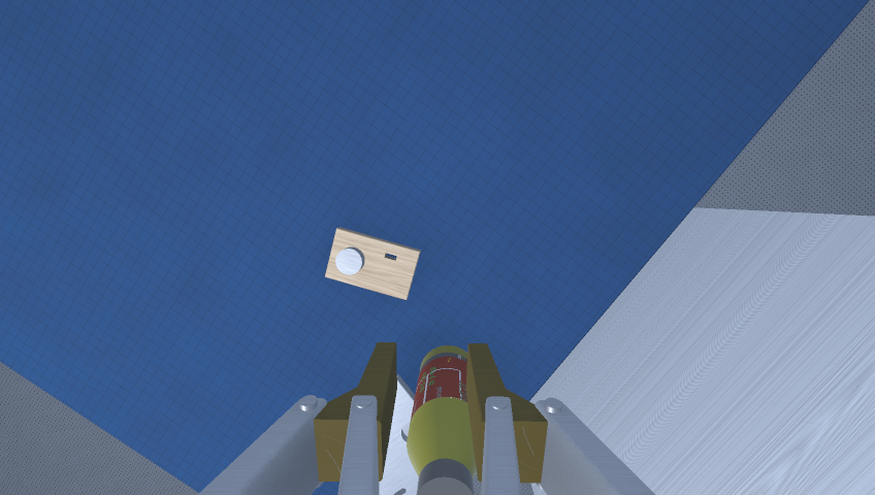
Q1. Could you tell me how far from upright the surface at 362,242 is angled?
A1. 87°

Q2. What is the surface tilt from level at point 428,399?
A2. 90°

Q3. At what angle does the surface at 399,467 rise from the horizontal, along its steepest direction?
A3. 0°

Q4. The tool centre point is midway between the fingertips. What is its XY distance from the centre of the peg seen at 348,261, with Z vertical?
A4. 76 mm

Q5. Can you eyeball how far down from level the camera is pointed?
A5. 82°

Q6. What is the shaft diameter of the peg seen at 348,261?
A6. 21 mm

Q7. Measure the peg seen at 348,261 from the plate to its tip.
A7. 10 mm

